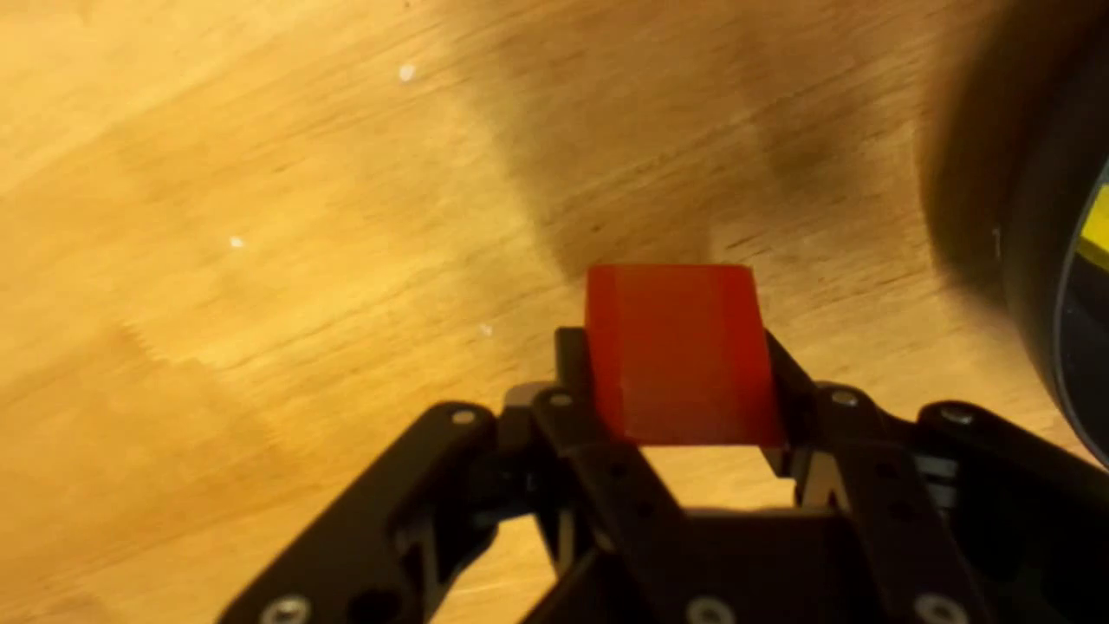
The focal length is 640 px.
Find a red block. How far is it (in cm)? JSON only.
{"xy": [681, 347], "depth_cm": 14.7}
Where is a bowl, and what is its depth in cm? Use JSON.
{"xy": [1034, 250], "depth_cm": 14.8}
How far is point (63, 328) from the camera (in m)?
0.235
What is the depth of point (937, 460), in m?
0.115
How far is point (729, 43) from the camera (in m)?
0.179
